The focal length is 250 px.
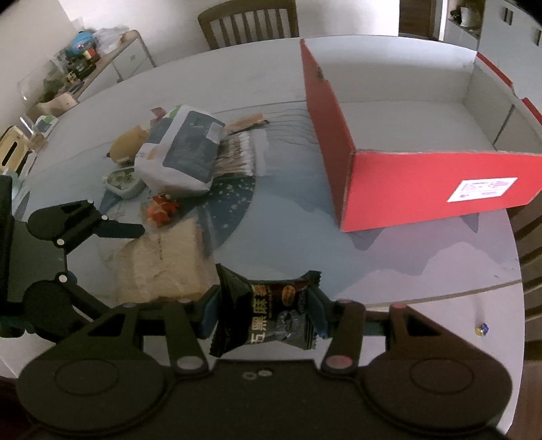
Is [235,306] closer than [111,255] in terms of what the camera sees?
Yes

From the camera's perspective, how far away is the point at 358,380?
0.164 ft

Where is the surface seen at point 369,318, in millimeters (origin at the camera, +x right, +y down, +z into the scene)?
(39, 32, 86)

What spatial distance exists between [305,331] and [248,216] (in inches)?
5.81

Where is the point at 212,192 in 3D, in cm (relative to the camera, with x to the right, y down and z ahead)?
(-5.7, -4.5, 26.9)

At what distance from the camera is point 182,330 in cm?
7.2

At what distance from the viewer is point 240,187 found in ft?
0.871

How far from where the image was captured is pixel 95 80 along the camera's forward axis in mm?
760

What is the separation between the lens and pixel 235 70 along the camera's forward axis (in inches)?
15.84

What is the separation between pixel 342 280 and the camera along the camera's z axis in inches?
7.66

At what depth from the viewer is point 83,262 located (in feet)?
0.884

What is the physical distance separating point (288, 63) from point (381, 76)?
0.613 feet

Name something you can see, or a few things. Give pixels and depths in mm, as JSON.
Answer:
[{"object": "black snack packet", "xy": [267, 314], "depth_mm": 119}]

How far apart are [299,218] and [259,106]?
198 millimetres

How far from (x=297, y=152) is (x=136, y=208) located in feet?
0.669

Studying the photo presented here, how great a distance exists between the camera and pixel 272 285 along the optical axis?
4.80 inches

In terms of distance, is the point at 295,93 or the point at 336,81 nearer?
the point at 336,81
